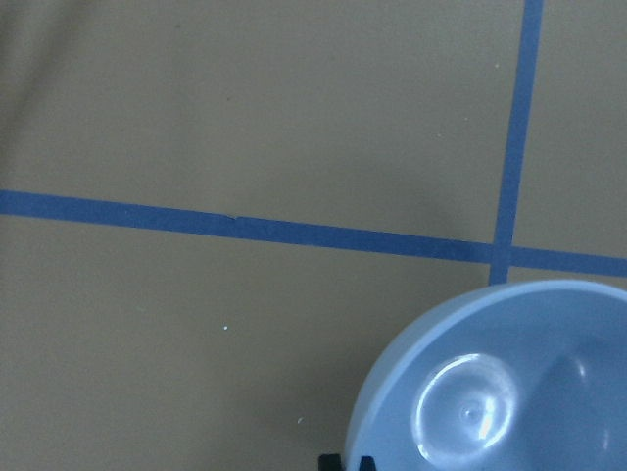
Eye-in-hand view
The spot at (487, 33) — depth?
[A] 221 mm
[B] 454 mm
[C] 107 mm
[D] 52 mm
A
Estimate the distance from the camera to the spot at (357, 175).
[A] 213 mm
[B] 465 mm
A
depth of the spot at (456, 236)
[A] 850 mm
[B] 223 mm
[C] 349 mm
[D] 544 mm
B
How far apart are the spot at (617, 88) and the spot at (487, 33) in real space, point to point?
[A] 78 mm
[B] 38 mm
A
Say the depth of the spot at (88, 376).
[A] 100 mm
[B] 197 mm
B
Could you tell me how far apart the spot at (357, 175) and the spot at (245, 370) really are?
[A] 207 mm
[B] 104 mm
B
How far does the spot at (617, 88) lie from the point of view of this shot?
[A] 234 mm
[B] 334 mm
A
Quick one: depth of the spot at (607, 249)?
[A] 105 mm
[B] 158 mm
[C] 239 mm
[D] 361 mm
C
